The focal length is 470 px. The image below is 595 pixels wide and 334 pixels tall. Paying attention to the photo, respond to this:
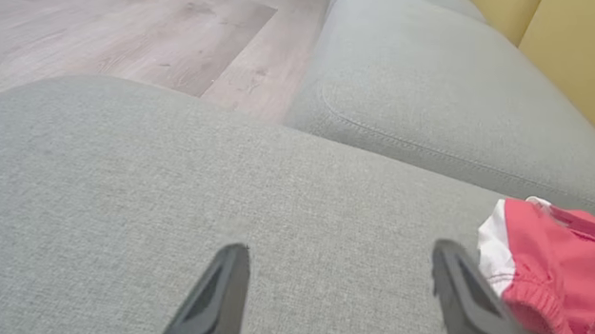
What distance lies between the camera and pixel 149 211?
28.0 centimetres

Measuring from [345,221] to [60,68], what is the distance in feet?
3.767

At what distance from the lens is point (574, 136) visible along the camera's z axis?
0.699 m

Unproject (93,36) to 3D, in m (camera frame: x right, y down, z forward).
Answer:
(-0.596, -0.380, 1.467)

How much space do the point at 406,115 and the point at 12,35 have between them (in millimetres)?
1173

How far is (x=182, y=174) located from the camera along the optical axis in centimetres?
32.3

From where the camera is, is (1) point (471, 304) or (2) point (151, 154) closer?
(1) point (471, 304)

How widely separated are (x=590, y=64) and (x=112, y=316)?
1163 mm

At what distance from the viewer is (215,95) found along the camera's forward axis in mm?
1341

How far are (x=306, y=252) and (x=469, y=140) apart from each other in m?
0.407

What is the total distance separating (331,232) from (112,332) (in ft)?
0.471

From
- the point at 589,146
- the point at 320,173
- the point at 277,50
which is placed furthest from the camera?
the point at 277,50

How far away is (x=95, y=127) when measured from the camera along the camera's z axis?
1.171 ft

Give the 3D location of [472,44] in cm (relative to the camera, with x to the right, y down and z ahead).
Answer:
(39.7, -27.7, 105.4)

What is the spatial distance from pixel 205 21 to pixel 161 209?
172.4 cm

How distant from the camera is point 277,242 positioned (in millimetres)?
280

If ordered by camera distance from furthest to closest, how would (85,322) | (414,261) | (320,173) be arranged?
(320,173) → (414,261) → (85,322)

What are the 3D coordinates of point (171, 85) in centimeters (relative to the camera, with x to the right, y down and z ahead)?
(-33.4, -21.7, 131.7)

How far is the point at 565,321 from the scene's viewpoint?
0.224 meters

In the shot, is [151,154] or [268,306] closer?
[268,306]

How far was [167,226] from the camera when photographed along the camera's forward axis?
272mm

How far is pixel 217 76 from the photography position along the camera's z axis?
57.61 inches

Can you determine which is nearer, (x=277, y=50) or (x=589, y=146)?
(x=589, y=146)
